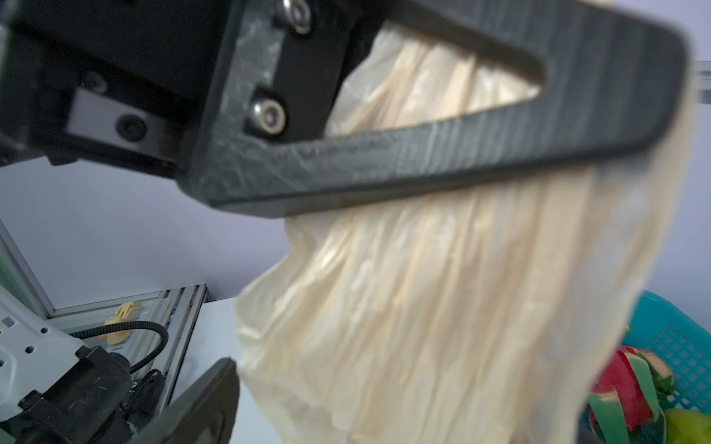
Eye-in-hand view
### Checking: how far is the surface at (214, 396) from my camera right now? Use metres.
Roughly 0.077 m.

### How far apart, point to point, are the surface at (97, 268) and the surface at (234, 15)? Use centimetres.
It comes to 73.0 cm.

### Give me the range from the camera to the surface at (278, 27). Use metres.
Estimated at 0.055 m.

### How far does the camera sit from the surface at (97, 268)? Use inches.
About 22.5 in from the camera.

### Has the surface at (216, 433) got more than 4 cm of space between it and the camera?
yes

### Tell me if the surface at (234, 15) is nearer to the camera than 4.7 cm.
no

